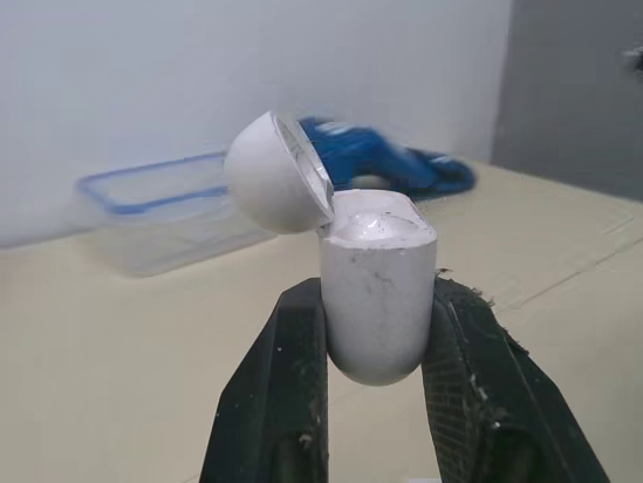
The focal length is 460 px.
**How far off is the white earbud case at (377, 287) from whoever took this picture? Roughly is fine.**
I'd estimate 8cm.

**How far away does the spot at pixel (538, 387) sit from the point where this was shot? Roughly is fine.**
6cm, roughly.

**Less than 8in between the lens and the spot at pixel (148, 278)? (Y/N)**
N

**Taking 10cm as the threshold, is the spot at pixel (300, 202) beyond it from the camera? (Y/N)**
N

